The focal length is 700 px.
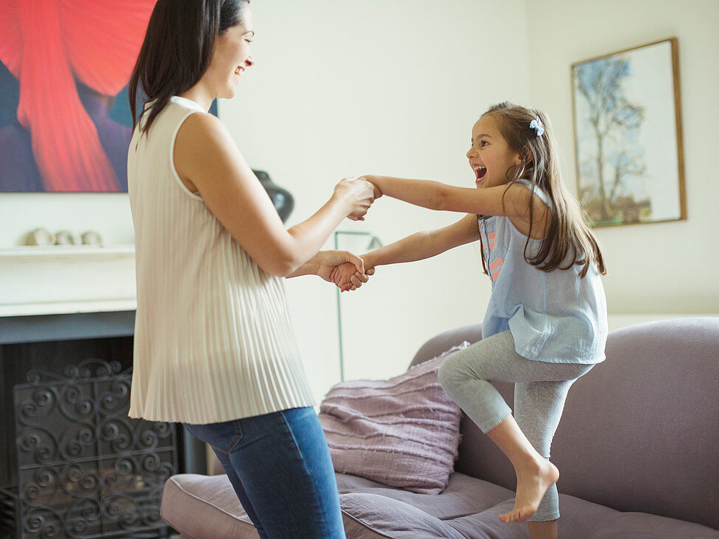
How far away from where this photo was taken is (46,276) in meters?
3.05

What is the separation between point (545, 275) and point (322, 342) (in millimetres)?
2415

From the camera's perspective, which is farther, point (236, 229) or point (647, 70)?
point (647, 70)

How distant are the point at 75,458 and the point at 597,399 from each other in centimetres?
233

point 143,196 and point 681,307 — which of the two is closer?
point 143,196

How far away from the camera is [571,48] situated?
4.33 m

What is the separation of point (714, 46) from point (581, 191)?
3.36ft

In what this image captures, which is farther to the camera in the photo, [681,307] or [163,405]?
[681,307]

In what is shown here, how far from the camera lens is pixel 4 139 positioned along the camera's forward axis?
3020 mm

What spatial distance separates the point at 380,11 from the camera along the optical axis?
13.3 ft

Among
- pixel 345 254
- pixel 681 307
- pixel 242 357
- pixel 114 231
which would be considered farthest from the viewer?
pixel 681 307

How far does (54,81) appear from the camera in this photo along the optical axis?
10.2ft

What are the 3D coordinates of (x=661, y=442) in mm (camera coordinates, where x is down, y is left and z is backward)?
(432, -753, -1765)

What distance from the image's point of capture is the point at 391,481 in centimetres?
215

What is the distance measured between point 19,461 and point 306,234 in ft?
8.31

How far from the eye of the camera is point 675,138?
3.79m

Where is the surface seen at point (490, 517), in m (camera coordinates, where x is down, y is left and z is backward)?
(0.64, -0.34, -1.83)

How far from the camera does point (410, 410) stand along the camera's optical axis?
233cm

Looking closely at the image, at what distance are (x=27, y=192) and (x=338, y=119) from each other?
1.65 metres

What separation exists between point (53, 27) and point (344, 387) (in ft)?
6.76

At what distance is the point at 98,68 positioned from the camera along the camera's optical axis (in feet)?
10.5

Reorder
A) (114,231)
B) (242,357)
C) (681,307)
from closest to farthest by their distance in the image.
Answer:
(242,357)
(114,231)
(681,307)

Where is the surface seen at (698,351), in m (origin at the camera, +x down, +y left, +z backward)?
(0.21, -0.86, -1.81)
